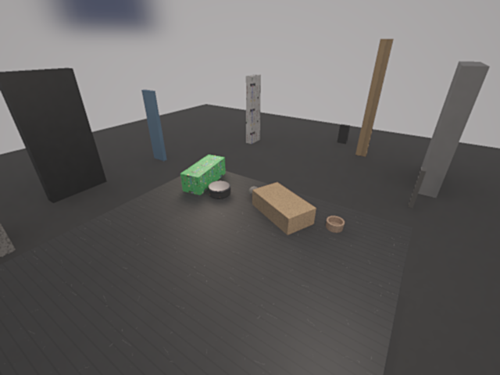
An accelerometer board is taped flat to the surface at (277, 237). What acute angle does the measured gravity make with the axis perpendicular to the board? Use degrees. 0 deg
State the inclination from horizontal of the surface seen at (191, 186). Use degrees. 90 deg
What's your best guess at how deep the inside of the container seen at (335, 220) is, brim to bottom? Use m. 0.019 meters
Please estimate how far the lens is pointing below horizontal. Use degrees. 29 deg
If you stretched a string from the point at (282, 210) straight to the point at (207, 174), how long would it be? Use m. 0.360 meters
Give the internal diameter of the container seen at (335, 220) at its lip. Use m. 0.044 meters
